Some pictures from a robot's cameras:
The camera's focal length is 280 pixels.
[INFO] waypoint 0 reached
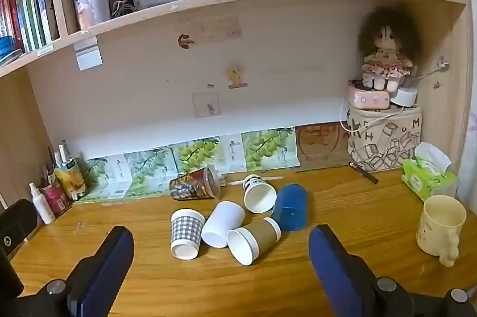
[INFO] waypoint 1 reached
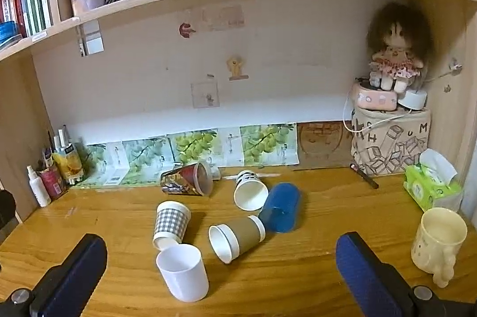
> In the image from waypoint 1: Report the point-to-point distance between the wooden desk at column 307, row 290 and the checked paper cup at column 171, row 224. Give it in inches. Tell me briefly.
Best guess: 10.6 inches.
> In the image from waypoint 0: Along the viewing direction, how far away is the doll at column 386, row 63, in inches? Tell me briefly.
Close to 22.2 inches.
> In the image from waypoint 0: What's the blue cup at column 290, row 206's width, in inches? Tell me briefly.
2.7 inches or so.
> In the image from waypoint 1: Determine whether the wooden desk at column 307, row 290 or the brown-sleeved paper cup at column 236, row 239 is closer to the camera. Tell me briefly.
The wooden desk, it seems.
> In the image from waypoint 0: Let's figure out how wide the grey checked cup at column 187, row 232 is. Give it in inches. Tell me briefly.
About 2.3 inches, judging by the image.
